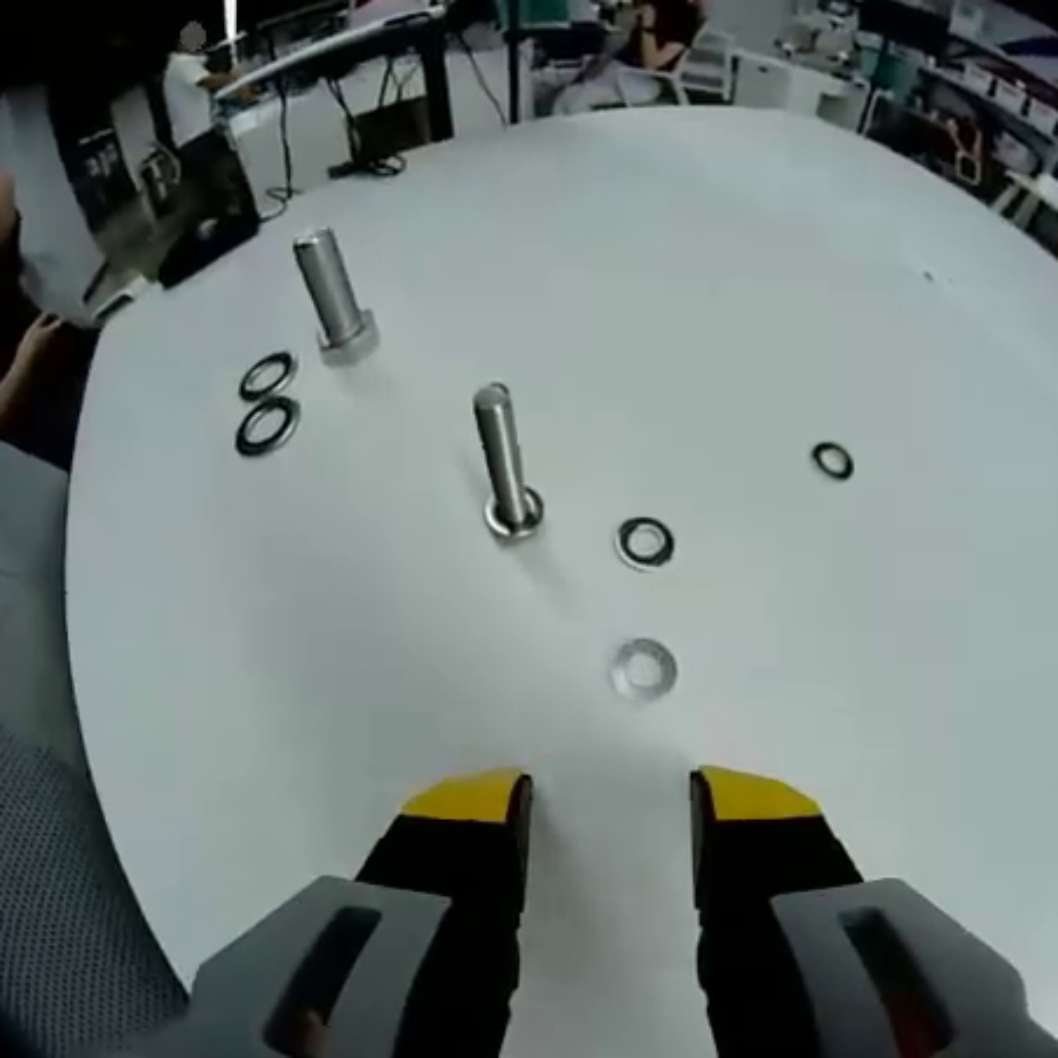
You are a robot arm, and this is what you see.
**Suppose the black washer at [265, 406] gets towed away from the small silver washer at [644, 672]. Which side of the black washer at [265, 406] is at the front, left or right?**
Left

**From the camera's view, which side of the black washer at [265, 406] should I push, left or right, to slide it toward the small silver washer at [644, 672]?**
Left

